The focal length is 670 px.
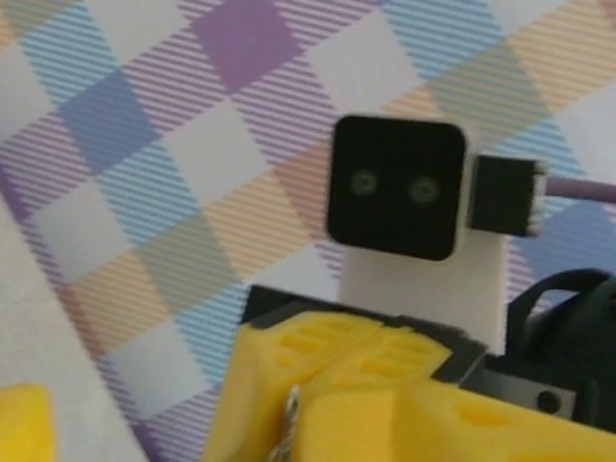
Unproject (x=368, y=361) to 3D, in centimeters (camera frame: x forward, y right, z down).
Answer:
(15.1, 1.3, 2.8)

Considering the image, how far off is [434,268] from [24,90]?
0.621 metres

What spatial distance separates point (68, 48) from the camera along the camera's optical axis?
685 mm

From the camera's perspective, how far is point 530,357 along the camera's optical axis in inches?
10.12

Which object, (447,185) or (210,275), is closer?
(447,185)

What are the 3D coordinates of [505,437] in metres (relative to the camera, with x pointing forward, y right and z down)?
(0.079, 0.021, 0.022)

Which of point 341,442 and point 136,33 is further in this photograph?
point 136,33

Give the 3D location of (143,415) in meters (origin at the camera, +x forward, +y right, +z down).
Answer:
(0.746, -0.185, 0.206)

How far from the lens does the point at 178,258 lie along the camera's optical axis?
716 millimetres

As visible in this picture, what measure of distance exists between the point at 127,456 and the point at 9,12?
48.6 centimetres

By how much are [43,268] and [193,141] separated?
0.226 metres

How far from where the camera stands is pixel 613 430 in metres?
0.241

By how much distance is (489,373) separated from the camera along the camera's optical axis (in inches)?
7.26

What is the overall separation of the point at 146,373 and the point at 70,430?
16.2 cm

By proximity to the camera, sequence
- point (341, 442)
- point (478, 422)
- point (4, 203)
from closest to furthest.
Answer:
point (478, 422), point (341, 442), point (4, 203)

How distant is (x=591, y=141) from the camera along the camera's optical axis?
0.676m

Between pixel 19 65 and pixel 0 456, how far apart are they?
2.333ft

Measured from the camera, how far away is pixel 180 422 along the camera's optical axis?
745 millimetres

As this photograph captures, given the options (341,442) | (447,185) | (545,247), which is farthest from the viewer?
(545,247)

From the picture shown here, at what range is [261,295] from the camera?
211 millimetres

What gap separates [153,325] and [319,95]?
0.308 meters

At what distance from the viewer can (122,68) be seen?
2.251ft

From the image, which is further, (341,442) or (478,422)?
(341,442)
